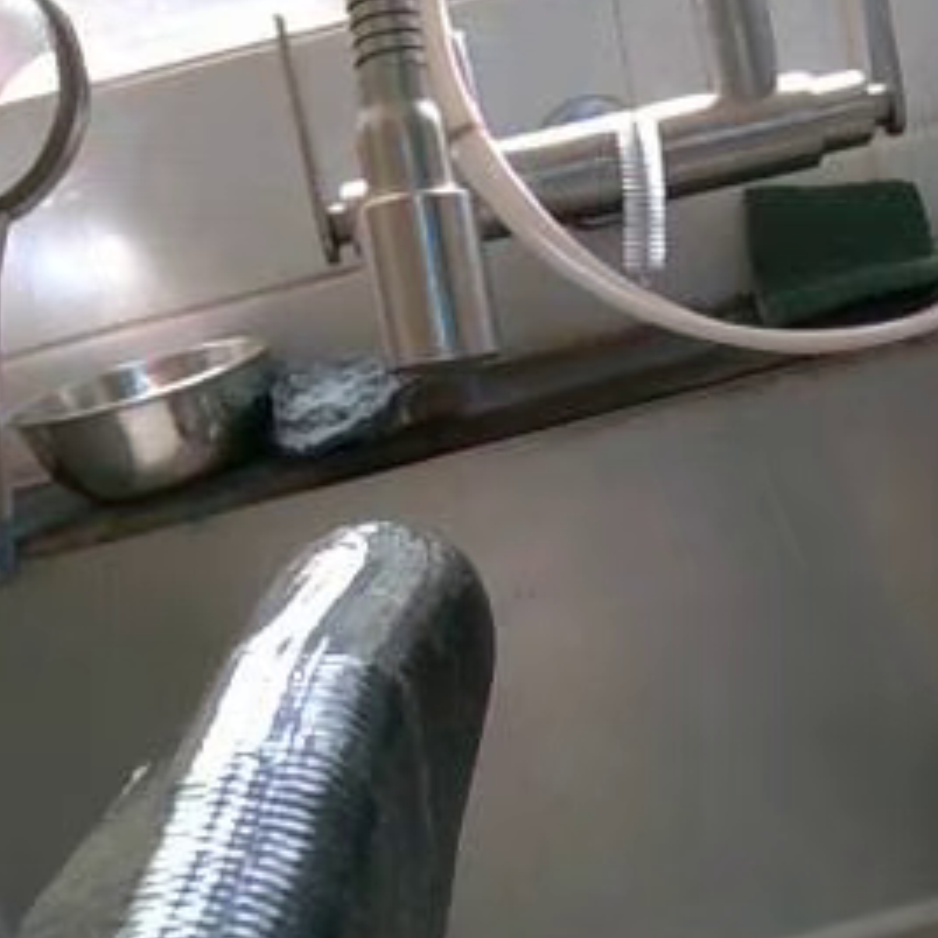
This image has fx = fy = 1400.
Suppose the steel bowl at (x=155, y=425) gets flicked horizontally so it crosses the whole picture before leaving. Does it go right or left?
Right.
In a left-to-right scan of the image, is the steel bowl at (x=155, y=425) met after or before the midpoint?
Before.
